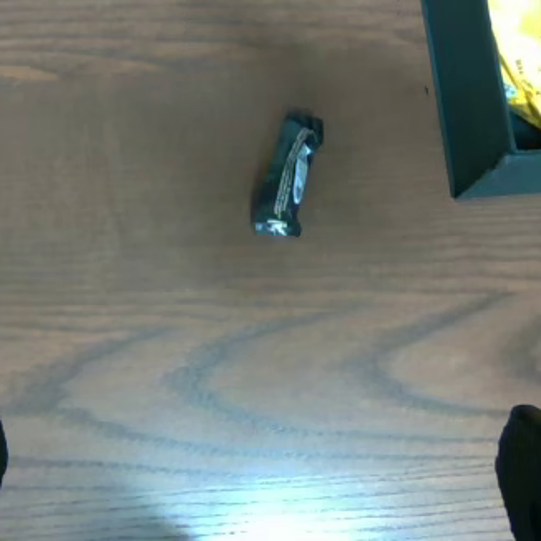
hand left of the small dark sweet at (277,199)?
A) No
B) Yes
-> B)
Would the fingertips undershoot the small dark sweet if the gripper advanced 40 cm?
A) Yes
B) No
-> B)
